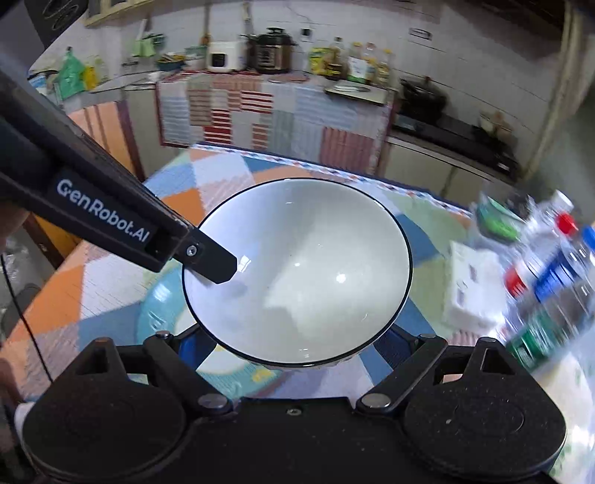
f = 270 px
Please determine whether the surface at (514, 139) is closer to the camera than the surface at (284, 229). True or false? False.
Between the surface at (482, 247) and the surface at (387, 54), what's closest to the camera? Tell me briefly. That's the surface at (482, 247).
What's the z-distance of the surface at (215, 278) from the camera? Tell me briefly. The surface at (215, 278) sits about 5.1 inches away.
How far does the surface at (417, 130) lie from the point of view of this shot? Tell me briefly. Somewhere near 44.7 inches.
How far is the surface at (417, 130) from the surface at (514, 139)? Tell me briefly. Roughly 25.5 inches in a straight line.
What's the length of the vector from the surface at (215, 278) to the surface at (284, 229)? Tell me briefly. Estimated: 2.4 inches.
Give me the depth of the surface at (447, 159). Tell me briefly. 44.0 inches or so.
